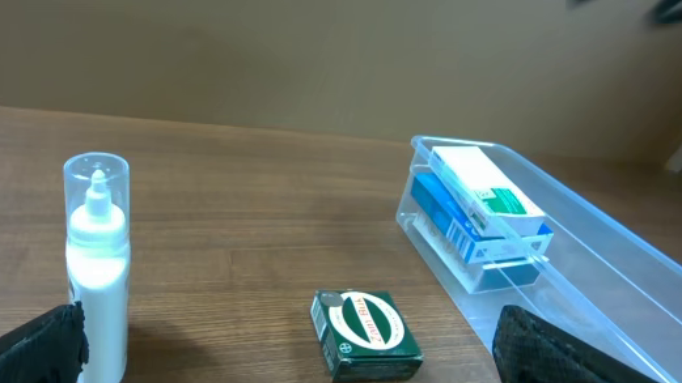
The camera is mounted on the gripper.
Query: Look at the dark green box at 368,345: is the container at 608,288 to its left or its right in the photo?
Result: Right
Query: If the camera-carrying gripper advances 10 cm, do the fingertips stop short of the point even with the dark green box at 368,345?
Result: Yes
